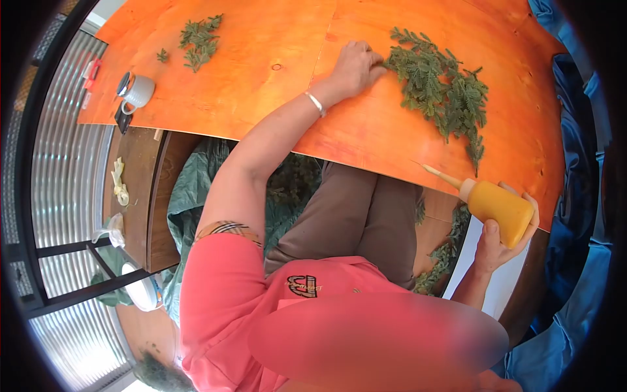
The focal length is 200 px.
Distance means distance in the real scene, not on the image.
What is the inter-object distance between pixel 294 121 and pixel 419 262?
33.61 inches

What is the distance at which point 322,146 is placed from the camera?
342mm

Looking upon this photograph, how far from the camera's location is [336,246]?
1.344 feet

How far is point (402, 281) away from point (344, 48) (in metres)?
0.486

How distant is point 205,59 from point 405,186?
55.1 cm

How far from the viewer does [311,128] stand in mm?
345

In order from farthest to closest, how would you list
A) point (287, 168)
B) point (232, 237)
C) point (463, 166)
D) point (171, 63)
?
point (287, 168), point (171, 63), point (463, 166), point (232, 237)

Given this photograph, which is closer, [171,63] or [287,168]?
[171,63]

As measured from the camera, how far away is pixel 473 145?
269mm

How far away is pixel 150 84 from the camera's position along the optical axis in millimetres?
387

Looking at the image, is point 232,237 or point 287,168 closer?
point 232,237

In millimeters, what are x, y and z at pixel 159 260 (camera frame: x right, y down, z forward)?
(-475, 216, 478)

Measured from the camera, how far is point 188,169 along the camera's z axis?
1.647 ft

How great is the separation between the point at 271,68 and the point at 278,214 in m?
0.510

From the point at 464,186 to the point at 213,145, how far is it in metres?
0.614

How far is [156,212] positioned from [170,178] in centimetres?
10.8

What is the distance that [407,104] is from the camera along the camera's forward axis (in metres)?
0.310

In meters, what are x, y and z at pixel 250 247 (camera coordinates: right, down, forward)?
(-0.066, 0.062, 0.212)

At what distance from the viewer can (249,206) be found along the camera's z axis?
0.242 m

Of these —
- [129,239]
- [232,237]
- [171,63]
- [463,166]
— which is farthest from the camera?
[129,239]

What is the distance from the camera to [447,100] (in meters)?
0.283

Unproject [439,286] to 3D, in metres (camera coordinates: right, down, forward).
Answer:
(0.593, 0.435, 0.710)

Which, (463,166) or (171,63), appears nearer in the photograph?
(463,166)
